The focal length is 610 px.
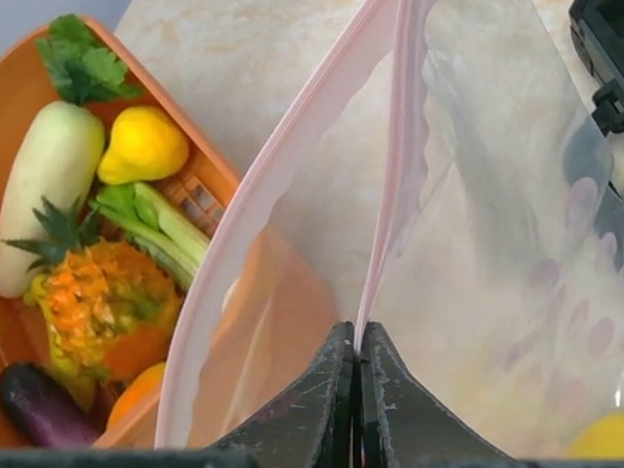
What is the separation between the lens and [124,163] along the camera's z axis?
22.50 inches

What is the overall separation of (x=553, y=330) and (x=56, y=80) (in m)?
0.489

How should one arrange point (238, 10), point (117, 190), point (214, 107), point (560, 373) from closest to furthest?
point (560, 373), point (117, 190), point (214, 107), point (238, 10)

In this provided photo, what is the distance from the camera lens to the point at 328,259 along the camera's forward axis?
0.508m

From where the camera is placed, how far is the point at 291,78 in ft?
2.089

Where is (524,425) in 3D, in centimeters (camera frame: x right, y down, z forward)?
(8.2, 7.3, 22.3)

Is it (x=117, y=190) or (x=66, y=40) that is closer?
(x=66, y=40)

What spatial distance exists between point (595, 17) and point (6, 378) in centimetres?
52.2

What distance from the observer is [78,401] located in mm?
486

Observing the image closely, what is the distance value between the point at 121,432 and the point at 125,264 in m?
0.157

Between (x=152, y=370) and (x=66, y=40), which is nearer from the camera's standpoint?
(x=152, y=370)

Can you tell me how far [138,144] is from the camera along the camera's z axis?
55.4 centimetres

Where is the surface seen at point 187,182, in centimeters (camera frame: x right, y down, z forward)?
(-11.7, -4.9, 60.0)

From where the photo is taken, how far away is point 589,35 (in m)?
0.441

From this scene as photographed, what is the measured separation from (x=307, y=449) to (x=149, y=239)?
1.610 ft

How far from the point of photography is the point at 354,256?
0.504 m

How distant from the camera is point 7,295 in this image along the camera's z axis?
60.5cm

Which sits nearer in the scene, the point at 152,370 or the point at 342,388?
the point at 342,388

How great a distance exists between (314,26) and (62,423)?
450 millimetres

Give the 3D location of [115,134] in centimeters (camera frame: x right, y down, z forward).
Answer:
(-17.4, -8.9, 56.7)

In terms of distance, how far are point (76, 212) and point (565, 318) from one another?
47.9cm

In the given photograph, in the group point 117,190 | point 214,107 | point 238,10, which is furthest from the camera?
point 238,10

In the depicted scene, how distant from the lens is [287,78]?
640 mm
